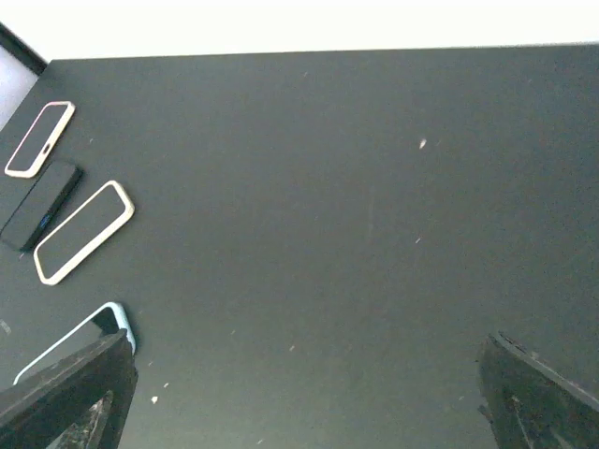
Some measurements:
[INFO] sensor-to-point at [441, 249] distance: 337 millimetres
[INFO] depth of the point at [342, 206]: 389 millimetres
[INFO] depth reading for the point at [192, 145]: 507 millimetres
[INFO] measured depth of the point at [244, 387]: 343 millimetres
